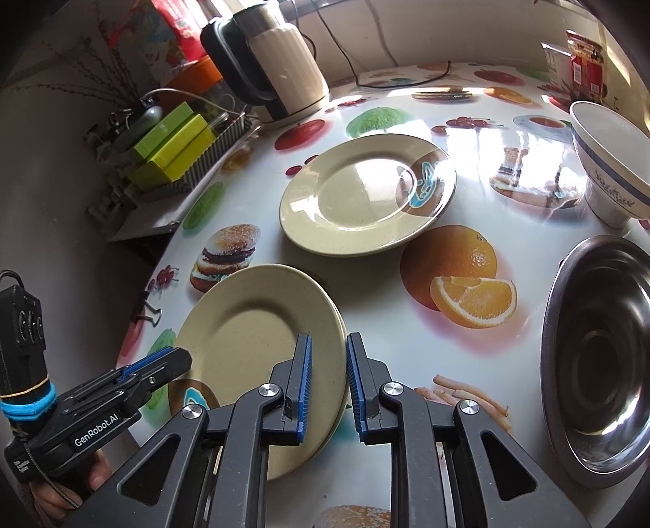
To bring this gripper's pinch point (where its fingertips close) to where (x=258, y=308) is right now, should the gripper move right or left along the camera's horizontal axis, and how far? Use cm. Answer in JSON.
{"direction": "left", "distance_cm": 4.5}

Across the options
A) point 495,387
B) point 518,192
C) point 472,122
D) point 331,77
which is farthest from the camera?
point 331,77

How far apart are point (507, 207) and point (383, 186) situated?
0.101m

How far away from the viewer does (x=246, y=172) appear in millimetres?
322

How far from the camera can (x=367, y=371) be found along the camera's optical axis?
0.087m

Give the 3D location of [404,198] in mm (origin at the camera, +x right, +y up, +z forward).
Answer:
(59, 57, 173)

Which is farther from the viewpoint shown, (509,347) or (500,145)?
(500,145)

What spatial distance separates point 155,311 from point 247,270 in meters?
0.183

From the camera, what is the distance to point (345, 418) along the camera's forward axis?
0.123 metres

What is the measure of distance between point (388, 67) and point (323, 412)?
2.132 ft

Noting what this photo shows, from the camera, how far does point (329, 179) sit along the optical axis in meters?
0.219

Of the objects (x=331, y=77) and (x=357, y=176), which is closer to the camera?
(x=357, y=176)

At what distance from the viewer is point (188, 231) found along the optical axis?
0.310 metres

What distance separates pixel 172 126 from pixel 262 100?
0.771 ft

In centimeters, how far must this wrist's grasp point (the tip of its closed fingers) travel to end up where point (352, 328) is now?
2.6

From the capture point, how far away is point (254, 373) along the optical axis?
0.141m

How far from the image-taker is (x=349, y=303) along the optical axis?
159 mm

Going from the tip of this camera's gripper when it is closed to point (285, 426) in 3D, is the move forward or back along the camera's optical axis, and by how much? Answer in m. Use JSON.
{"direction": "back", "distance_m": 0.063}

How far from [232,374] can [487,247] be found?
0.611 feet

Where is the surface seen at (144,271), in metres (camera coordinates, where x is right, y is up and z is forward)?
(-0.777, 0.020, 0.874)

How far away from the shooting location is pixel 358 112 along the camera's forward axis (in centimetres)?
29.9

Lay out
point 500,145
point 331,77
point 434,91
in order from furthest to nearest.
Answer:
point 331,77 > point 434,91 > point 500,145

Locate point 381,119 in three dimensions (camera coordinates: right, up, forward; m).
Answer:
(0.072, 0.198, 0.265)

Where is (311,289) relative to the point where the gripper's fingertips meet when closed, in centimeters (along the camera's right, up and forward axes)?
(-0.8, 2.9, 0.9)

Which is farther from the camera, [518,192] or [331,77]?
[331,77]

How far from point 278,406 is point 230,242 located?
21.0 cm

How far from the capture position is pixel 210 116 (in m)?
0.461
